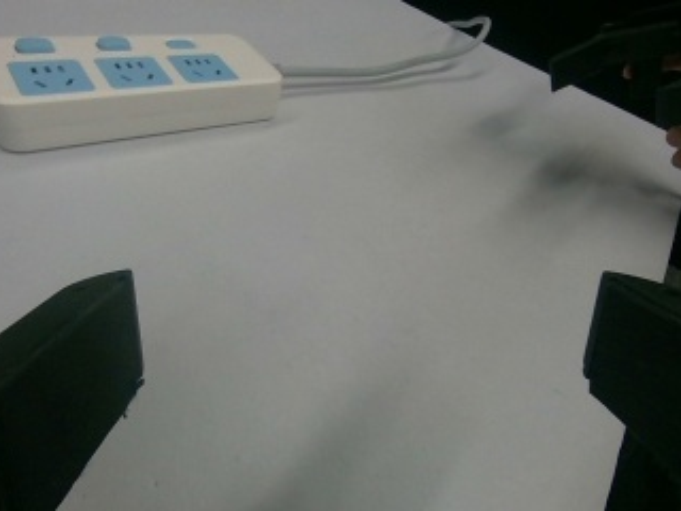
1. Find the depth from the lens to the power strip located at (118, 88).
Around 0.239 m.
